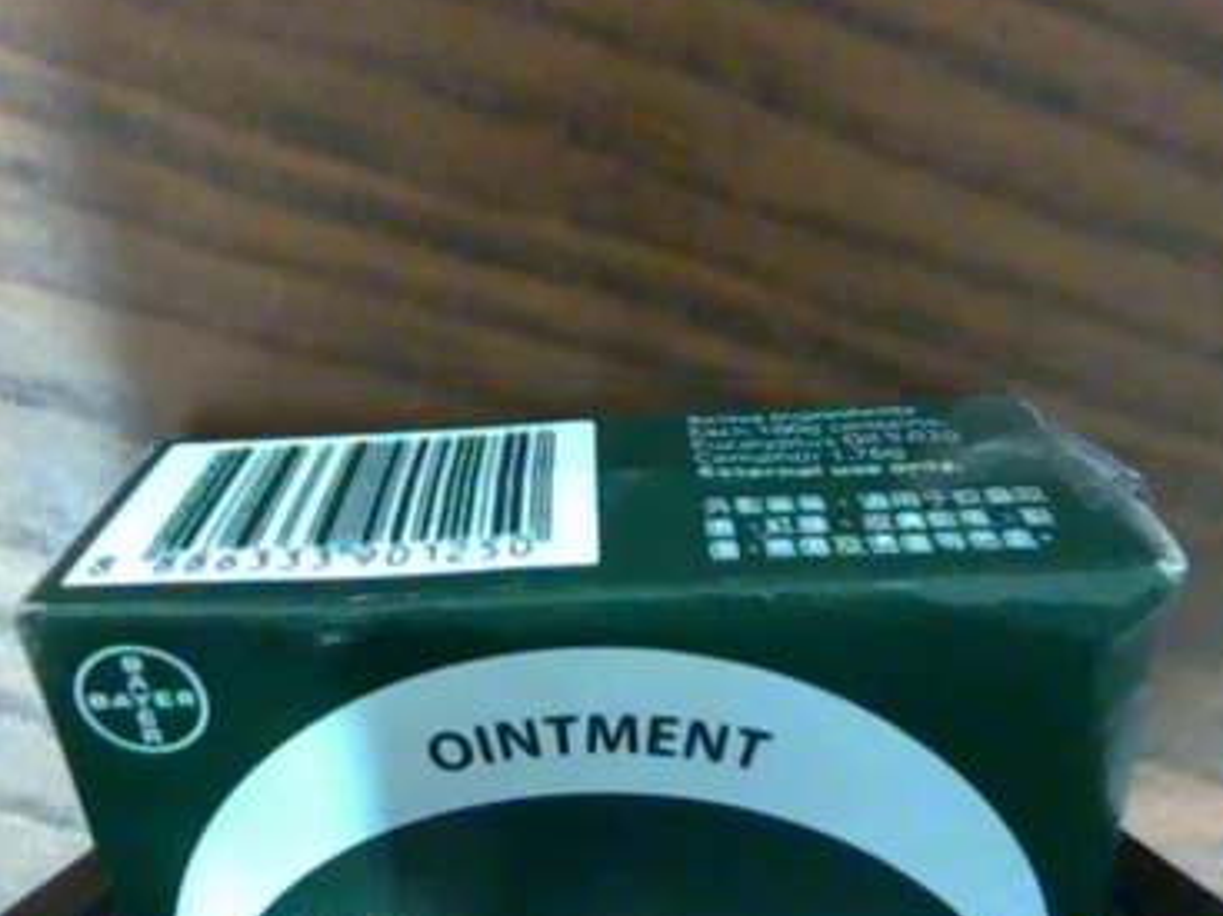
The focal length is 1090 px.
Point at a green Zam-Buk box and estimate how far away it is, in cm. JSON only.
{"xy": [598, 724], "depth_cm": 5.9}
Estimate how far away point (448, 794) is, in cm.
6.2
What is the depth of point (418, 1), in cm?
6.9
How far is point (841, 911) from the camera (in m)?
0.064
